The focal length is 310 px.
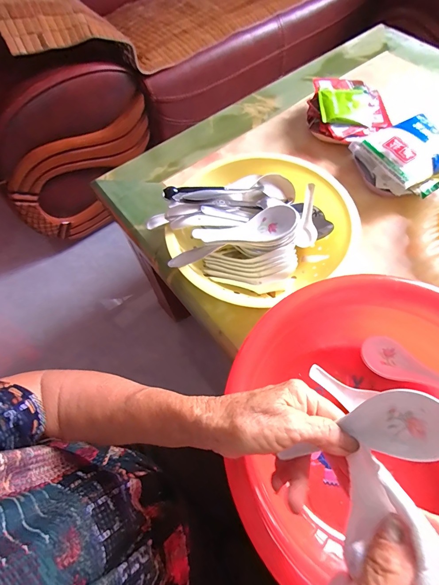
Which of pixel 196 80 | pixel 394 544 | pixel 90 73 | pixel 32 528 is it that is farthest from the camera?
pixel 196 80

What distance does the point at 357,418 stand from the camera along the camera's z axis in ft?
0.778

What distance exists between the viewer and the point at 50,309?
1049 millimetres

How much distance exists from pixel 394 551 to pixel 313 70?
32.38 inches

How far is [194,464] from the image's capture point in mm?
439

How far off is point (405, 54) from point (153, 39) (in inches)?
26.37

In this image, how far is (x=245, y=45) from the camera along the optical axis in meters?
0.963

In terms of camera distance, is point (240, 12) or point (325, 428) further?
point (240, 12)

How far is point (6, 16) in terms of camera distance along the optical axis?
2.279 feet

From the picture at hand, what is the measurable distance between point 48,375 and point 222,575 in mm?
309

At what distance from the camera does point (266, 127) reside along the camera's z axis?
0.604m

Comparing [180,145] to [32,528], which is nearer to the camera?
[32,528]

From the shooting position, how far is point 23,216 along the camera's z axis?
2.906 feet

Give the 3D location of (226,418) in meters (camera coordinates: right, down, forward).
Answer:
(0.005, 0.092, 0.230)

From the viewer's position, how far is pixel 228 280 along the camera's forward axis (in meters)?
0.431

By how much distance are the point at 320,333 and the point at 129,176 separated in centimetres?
42.5

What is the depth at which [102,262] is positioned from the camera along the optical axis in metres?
1.091

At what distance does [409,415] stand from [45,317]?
3.582 ft

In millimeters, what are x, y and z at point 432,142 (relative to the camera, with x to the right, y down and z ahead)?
(334, -236, 493)

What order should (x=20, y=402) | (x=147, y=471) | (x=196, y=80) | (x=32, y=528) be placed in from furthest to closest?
(x=196, y=80)
(x=147, y=471)
(x=20, y=402)
(x=32, y=528)

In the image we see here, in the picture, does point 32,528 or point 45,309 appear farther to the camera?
point 45,309

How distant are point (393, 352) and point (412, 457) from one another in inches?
7.36

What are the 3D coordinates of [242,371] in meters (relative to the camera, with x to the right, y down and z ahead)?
(0.023, 0.079, 0.313)
